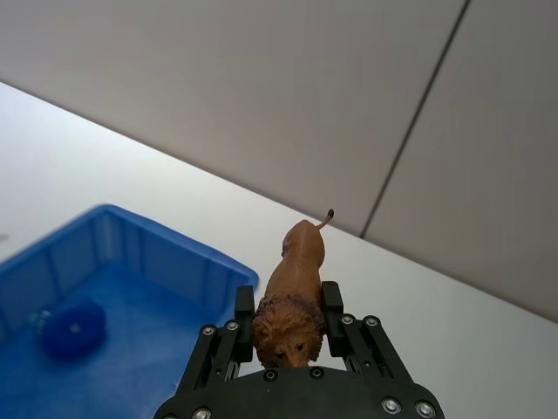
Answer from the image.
far object pixel (x=400, y=320) vs pixel (x=115, y=297) ... Pixel (x=400, y=320)
pixel (x=213, y=173) depth (from camera) ... 573 mm
pixel (x=30, y=264) z-depth ... 279 mm
